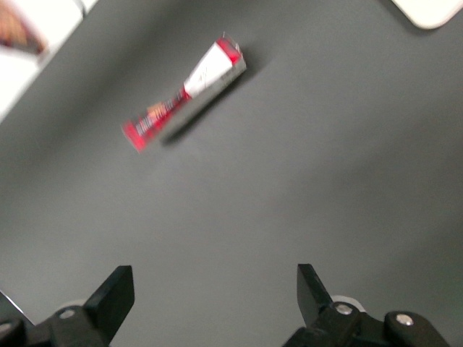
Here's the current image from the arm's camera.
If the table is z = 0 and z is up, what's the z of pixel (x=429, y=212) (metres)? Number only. 0.000
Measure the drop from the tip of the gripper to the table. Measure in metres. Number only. 0.356
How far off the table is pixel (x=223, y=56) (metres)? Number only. 0.105
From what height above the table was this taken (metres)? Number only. 0.505
